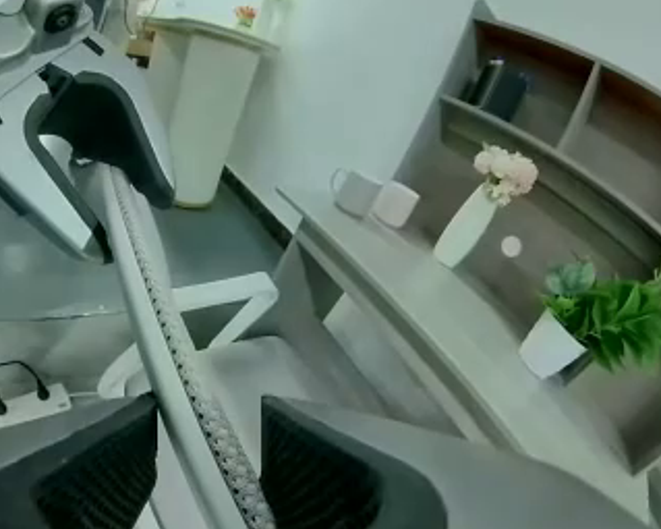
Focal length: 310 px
**Question:** In this photo, does the spot at (164, 169) lie less than 100 millimeters from the point the shot was taken from? Reply YES or NO.
**Answer:** NO.

**Question:** What's the range from the camera to the spot at (187, 140) in millimetres?
**Answer:** Approx. 1120 millimeters.

**Question:** Work out how far the backrest at (170, 349) is from the camera's viewpoint. I need it in millimetres.
**Answer:** Approx. 106 millimeters.

**Question:** I want to know how far the spot at (239, 183) is from the camera. I need it in millimetres.
**Answer:** Approx. 1542 millimeters.

**Question:** distance camera the spot at (328, 339)
I need it in millimetres.
**Answer:** Approx. 1009 millimeters.

**Question:** For this image, determine the depth of the spot at (332, 332). I need it in millimetres.
**Answer:** Approx. 1123 millimeters.

**Question:** Compared with the spot at (7, 386), is the spot at (400, 133) farther from the camera? Reply YES or NO.
**Answer:** YES.

